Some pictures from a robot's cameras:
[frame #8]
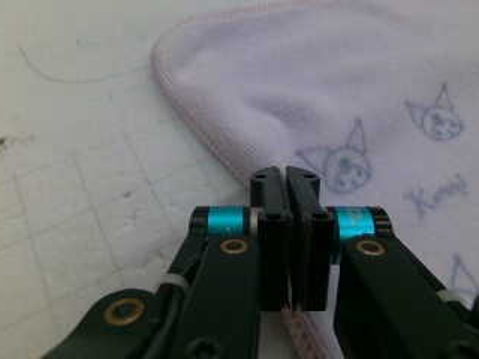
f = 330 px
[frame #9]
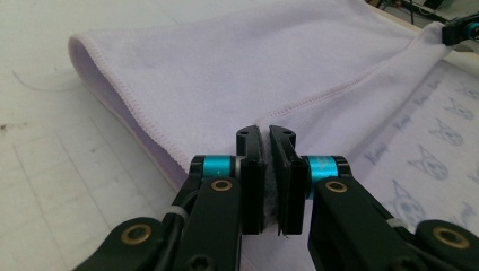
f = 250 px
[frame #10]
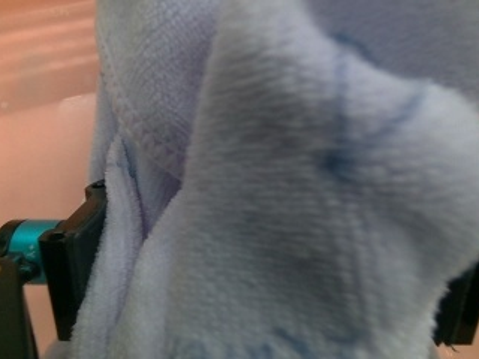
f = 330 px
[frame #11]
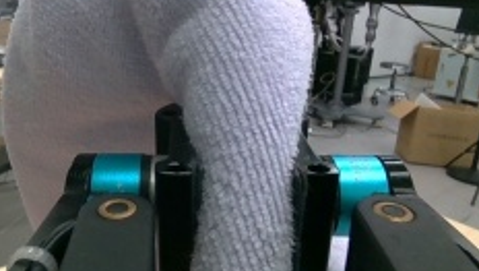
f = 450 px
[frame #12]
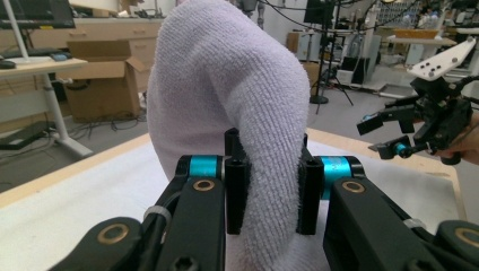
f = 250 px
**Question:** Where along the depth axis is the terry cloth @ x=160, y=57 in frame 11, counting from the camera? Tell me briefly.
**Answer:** Maybe 3.6 inches.

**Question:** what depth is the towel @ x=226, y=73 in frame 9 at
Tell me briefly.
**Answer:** Around 7.7 inches.

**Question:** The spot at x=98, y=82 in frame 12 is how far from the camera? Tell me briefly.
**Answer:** Its depth is about 79.5 inches.

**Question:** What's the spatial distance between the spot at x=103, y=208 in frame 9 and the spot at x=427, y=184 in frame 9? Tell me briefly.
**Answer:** Around 8.0 inches.

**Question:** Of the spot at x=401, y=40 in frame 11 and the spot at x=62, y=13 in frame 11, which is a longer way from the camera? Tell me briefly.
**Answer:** The more distant is the spot at x=401, y=40 in frame 11.

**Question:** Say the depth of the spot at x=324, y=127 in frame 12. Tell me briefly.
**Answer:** About 83.8 inches from the camera.

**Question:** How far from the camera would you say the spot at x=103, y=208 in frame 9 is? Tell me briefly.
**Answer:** 4.7 inches, roughly.

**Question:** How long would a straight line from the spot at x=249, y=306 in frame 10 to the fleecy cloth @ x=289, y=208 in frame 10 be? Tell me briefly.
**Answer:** About 0.8 inches apart.

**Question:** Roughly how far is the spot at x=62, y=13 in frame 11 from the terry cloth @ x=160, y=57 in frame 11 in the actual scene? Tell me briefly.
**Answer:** Straight line: 1.0 inches.

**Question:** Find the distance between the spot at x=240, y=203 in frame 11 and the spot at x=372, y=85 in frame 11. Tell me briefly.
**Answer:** It comes to 186.3 inches.

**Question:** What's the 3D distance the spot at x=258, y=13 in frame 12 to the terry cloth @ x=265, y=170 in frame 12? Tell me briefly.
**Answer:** That's roughly 154.4 inches.

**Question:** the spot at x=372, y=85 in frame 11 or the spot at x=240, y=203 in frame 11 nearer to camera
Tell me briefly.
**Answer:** The spot at x=240, y=203 in frame 11 is closer.

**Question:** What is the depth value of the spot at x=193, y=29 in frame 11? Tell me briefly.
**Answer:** Maybe 3.3 inches.

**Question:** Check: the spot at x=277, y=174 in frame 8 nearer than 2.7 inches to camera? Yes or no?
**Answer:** no

